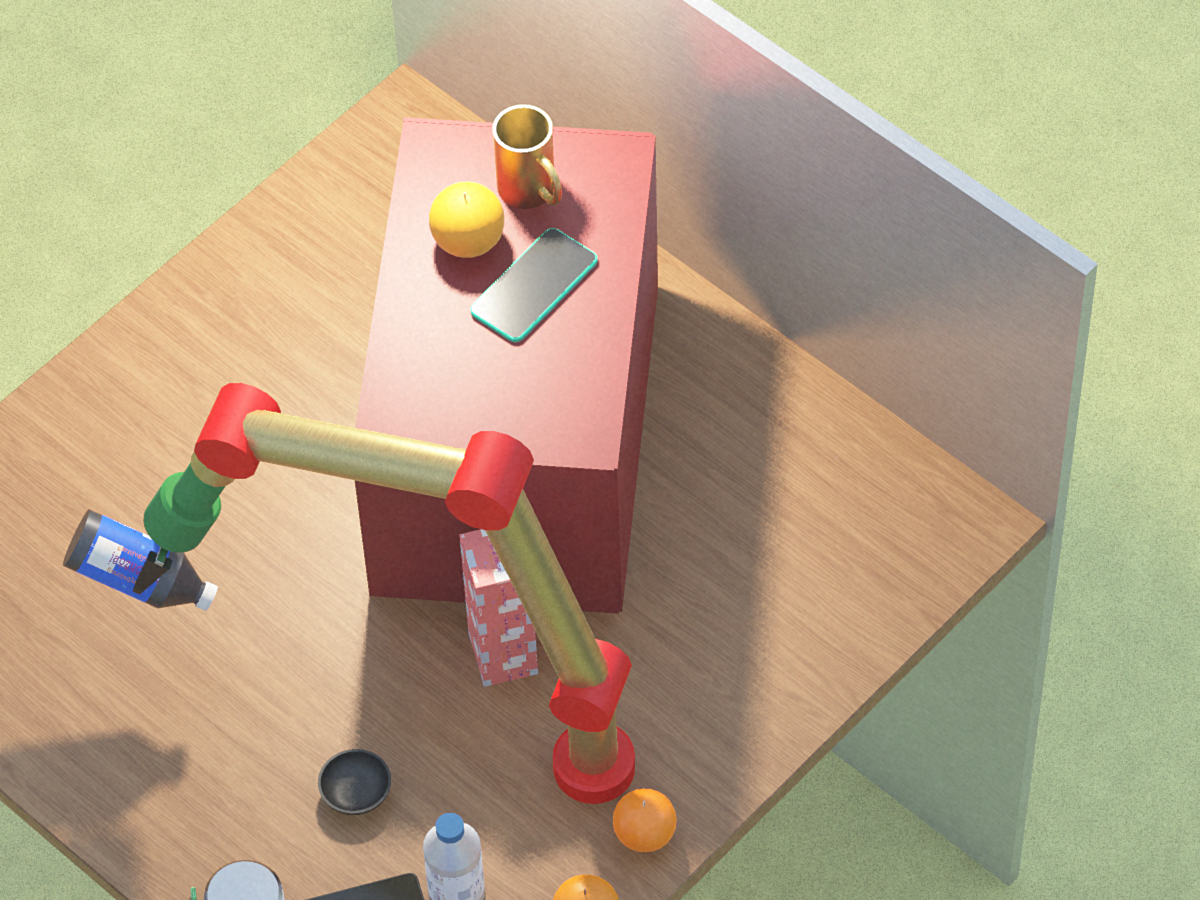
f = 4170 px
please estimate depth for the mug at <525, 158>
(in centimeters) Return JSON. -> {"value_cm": 459}
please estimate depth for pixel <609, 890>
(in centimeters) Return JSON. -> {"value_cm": 445}
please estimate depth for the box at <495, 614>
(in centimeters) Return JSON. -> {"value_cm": 454}
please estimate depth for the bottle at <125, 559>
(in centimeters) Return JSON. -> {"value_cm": 452}
